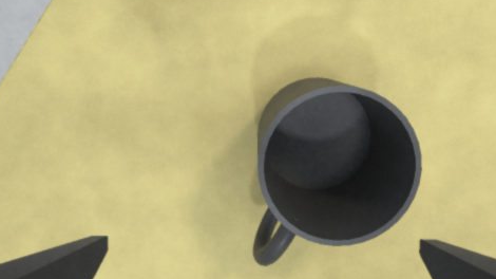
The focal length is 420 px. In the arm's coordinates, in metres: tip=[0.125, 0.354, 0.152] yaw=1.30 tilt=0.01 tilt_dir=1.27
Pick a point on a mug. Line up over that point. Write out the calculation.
Mug: at (333, 166)
Going straight down, the gripper lands at: (260, 179)
Offset right in the image ≈ 0.050 m
Offset up in the image ≈ -0.015 m (as if seen from straight overhead; perspective puts the point's pixel above the landing spot)
Image right, in the arm's axes = (cos(yaw), sin(yaw)) = (cos(1.30), sin(1.30)) = (0.267, 0.964)
Image up, in the arm's axes = (-sin(yaw), cos(yaw)) = (-0.964, 0.267)
Move = offset right × image right + offset up × image up = 0.050 × (0.267, 0.964) + (-0.015) × (-0.964, 0.267) = (0.028, 0.044) m
Target = tip + move = (0.125, 0.354) + (0.028, 0.044) = (0.153, 0.398) m
Length of the move = √(0.028² + 0.044²) = 0.052 m
Already lined up (within 0.02 m)? 0.052 ≥ 0.02, so no
